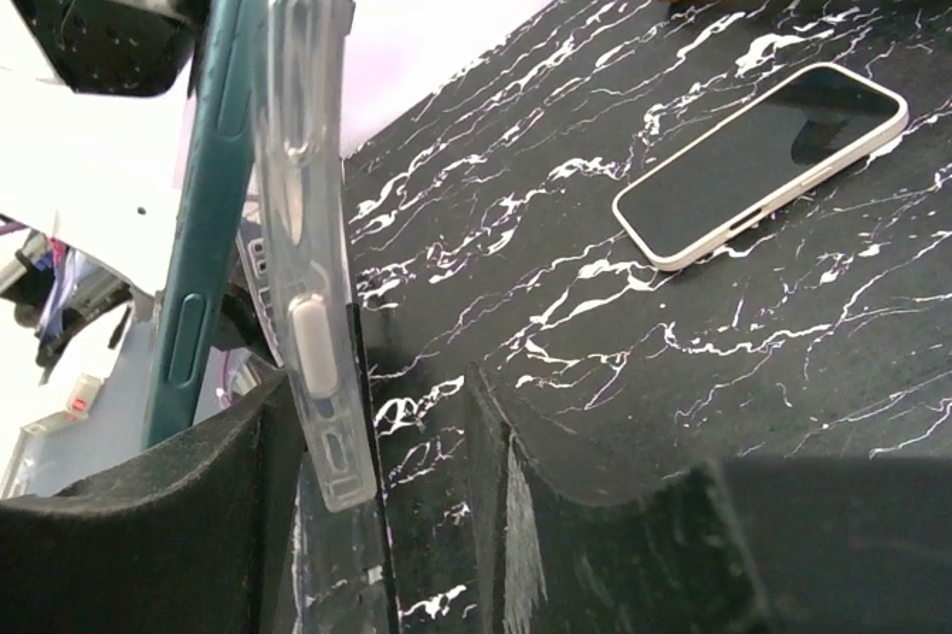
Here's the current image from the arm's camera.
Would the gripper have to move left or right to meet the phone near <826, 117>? right
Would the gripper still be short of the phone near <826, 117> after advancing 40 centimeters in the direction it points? No
